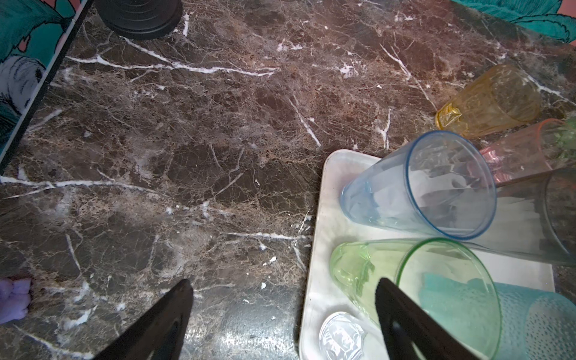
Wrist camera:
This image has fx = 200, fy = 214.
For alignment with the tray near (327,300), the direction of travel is right.
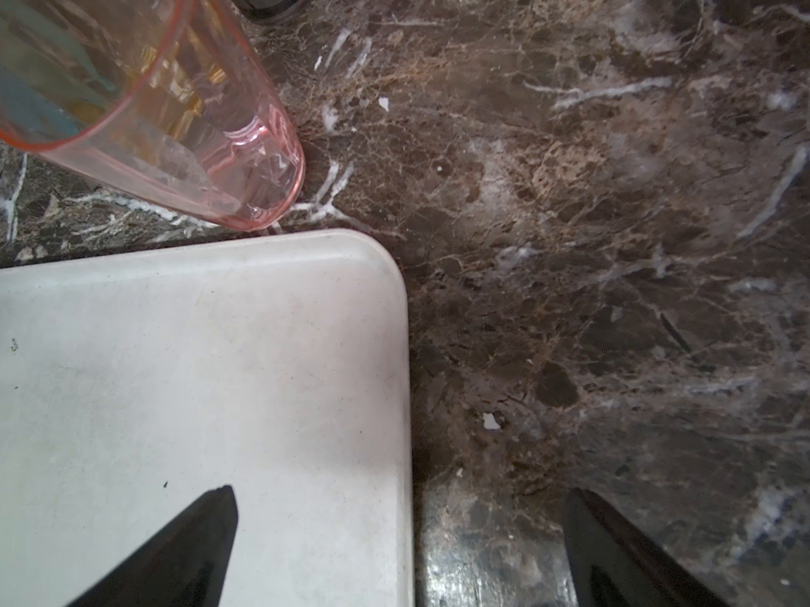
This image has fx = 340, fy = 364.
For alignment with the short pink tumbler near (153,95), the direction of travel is left.
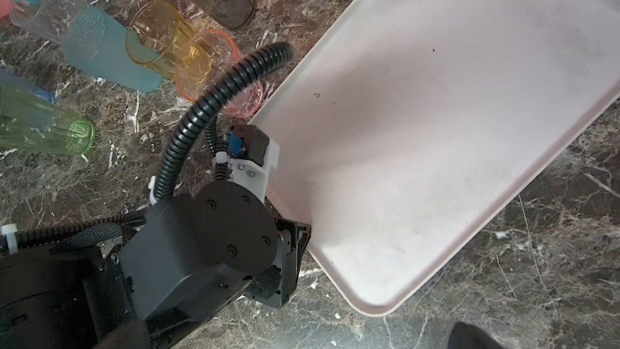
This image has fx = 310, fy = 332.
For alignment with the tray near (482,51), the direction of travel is right.
